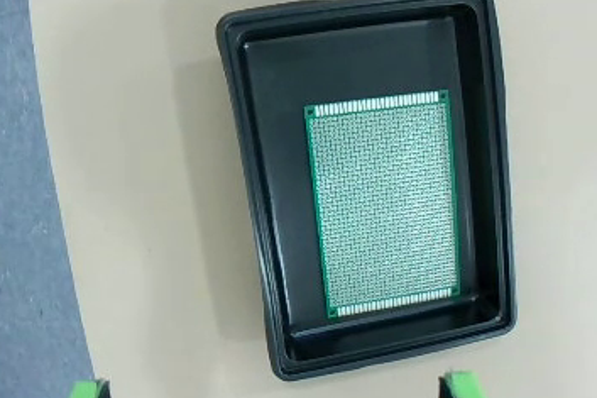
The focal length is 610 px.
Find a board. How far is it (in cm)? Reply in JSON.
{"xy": [383, 207], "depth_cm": 32.7}
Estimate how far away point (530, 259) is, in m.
0.346
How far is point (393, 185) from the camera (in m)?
0.325
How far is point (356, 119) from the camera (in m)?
0.315
